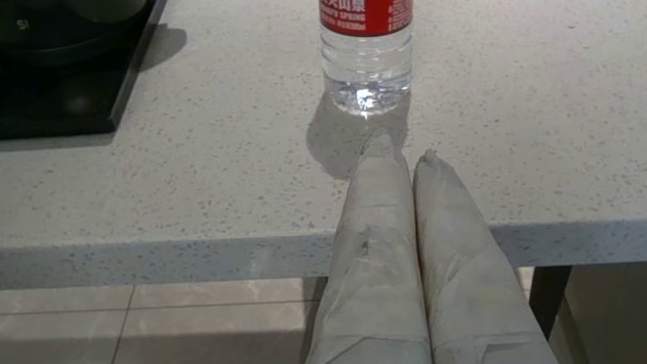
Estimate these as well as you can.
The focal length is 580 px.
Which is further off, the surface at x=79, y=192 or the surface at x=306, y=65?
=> the surface at x=306, y=65
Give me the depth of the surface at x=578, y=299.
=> 1.208 m
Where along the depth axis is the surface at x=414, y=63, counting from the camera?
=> 0.425 m
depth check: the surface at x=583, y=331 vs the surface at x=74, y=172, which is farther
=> the surface at x=583, y=331
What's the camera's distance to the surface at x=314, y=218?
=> 0.315 m
